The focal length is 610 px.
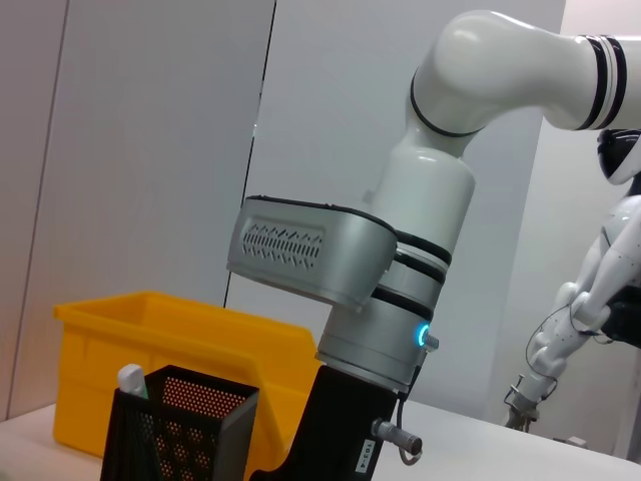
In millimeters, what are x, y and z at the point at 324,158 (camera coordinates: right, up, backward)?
(14, 124, -894)

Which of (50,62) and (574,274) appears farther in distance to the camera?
(574,274)

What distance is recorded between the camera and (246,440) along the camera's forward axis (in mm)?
416

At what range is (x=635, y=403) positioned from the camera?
1.96m

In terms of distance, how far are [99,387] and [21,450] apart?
83 millimetres

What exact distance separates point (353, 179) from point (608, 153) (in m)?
1.39

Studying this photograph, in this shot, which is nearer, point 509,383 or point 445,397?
point 445,397

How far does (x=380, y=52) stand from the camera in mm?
869

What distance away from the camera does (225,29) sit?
31.29 inches

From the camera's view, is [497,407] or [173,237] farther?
[497,407]

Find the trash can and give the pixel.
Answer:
[169,331]

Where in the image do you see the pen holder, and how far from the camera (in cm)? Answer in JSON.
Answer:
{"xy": [185, 431], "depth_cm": 36.4}

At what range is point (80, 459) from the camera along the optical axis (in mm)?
511

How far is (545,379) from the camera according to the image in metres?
1.89

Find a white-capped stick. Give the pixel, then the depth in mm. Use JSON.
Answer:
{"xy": [131, 380], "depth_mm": 375}

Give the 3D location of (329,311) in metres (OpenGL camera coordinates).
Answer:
(0.022, -0.101, -0.898)

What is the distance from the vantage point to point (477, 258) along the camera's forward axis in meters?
0.84

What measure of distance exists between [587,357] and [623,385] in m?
0.16

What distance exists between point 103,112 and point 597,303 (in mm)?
1614

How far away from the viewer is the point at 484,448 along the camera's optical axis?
69.7 centimetres
